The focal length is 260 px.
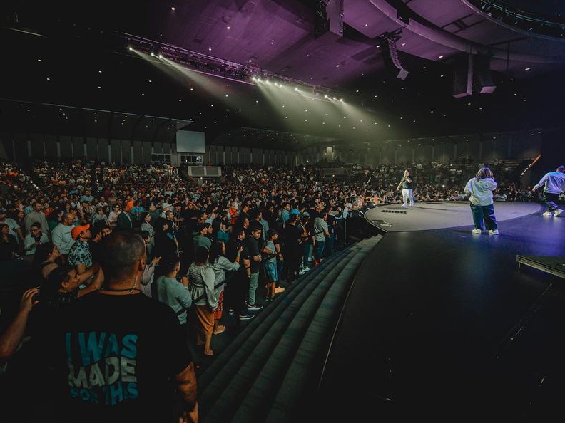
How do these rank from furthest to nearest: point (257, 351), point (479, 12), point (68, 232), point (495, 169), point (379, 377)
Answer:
point (495, 169)
point (479, 12)
point (68, 232)
point (257, 351)
point (379, 377)

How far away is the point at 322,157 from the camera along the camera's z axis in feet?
106

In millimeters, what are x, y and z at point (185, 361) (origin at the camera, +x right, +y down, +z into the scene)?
(-475, 704, 1192)

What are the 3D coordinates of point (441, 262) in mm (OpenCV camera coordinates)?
(2096, 674, 3993)

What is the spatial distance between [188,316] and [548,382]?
3910mm

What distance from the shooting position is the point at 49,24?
6234mm

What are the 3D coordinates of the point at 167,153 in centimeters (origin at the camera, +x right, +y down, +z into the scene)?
(-1118, -559, 2257)

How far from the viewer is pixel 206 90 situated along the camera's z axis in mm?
12759

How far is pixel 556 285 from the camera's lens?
10.7ft

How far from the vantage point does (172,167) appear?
2273 cm

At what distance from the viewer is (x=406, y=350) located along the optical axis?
2008 millimetres

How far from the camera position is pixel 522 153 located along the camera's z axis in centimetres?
2227

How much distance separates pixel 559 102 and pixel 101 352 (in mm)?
21913

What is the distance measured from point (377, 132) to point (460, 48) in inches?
578

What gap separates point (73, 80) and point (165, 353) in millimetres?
13796

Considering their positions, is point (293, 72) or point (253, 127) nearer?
point (293, 72)

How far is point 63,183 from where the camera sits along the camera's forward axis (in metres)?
14.3

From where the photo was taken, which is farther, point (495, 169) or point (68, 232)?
point (495, 169)

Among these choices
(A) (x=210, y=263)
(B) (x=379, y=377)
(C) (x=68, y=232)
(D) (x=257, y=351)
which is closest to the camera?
(B) (x=379, y=377)

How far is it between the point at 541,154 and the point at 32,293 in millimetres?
24454

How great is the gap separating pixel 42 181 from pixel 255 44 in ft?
53.1

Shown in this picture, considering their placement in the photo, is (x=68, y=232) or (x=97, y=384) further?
(x=68, y=232)

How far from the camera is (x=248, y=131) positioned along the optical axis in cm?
2379
